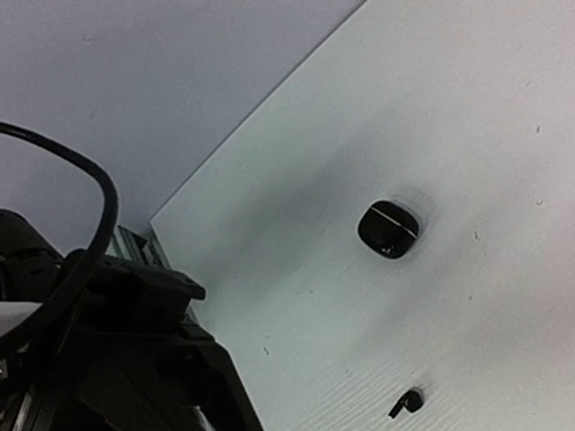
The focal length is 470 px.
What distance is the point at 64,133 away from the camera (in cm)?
47.6

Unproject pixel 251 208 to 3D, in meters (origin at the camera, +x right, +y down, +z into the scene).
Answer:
(-0.041, -0.008, 0.526)

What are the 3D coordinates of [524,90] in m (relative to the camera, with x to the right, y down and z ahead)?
(0.229, -0.121, 0.401)

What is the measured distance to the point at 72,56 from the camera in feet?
1.402

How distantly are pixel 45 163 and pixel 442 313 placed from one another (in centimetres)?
45.1

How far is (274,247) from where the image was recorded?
48.9 cm

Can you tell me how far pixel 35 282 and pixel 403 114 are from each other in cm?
39.5

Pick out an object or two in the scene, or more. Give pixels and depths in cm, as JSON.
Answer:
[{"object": "shiny black pebble-shaped case", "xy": [389, 228], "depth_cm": 40.3}, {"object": "white table", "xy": [537, 239], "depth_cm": 34.9}]

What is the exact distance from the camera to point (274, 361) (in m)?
0.437

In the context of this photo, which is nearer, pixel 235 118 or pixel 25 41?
pixel 25 41

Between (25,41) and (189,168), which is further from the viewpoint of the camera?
(189,168)

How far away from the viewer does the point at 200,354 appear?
6.48 inches

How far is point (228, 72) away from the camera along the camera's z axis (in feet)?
1.758

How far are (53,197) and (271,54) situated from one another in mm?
321

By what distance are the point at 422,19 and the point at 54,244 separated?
0.543 meters

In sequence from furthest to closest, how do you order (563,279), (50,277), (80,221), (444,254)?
1. (80,221)
2. (444,254)
3. (563,279)
4. (50,277)

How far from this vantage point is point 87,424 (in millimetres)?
132

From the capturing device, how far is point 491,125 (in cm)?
40.8
